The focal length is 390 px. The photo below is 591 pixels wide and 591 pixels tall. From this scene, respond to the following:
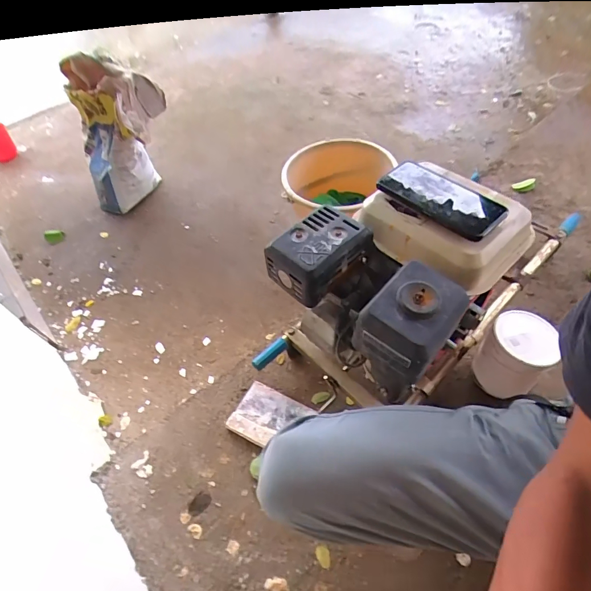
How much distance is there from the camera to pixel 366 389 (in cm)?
72.0

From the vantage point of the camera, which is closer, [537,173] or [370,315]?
[370,315]

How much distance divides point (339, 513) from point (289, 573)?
0.31m

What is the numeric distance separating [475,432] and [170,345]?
2.843 ft

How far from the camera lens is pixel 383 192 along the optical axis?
58.6 centimetres

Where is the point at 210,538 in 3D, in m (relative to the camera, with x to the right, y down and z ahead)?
(-0.143, 0.409, 0.664)

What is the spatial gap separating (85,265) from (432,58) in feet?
6.56

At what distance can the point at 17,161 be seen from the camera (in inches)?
66.61

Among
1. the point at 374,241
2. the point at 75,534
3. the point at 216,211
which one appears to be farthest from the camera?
the point at 216,211

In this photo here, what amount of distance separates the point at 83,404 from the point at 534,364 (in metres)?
1.02

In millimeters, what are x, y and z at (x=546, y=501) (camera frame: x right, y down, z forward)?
(199, 163, 313)

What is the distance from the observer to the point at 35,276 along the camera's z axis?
129.2cm

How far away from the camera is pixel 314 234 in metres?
0.55

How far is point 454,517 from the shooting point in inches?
15.89

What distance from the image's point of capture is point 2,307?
997 mm

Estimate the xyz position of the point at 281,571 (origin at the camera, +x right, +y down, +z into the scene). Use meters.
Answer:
(-0.022, 0.440, 0.628)

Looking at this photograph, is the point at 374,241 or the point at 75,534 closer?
the point at 374,241

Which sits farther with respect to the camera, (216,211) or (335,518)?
(216,211)

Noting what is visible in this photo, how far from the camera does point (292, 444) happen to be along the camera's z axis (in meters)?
0.43

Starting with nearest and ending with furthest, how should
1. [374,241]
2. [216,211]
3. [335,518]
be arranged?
[335,518]
[374,241]
[216,211]

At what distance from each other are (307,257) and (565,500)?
1.195 feet

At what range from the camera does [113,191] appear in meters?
1.37

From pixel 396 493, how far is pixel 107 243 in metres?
1.26
